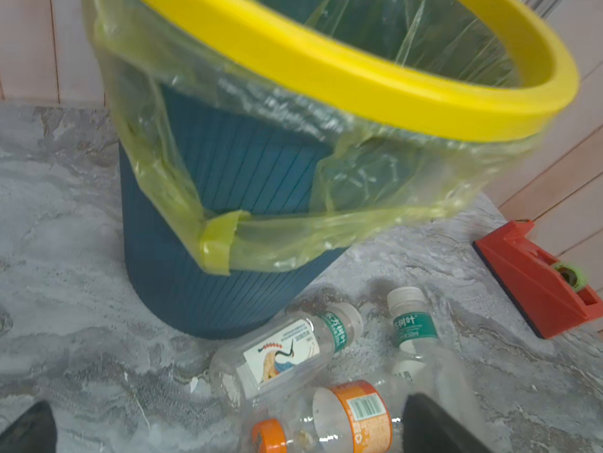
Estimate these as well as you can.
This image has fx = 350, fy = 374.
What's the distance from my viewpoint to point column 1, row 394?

9.6 inches

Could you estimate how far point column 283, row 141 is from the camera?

5.9 inches

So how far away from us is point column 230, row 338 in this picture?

14.2 inches

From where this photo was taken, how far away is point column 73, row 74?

17.2 inches

